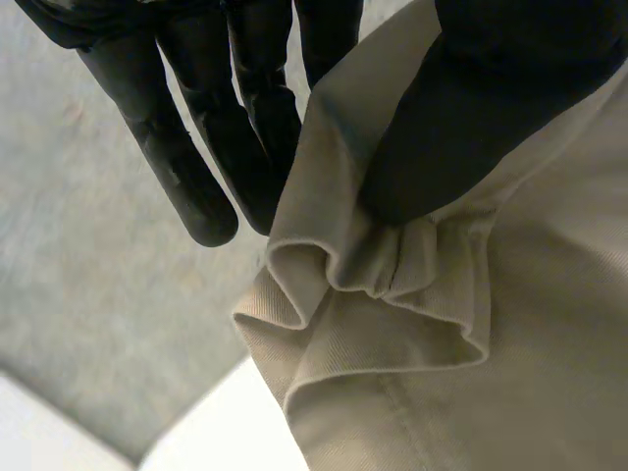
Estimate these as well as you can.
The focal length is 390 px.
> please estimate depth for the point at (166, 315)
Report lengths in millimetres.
about 569 mm
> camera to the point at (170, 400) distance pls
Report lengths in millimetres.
about 596 mm
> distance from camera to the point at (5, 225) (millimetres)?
about 505 mm
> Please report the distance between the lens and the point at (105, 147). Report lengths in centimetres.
about 51.1 cm
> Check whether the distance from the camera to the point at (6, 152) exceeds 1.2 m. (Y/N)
N
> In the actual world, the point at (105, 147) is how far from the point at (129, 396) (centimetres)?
about 37.0 cm
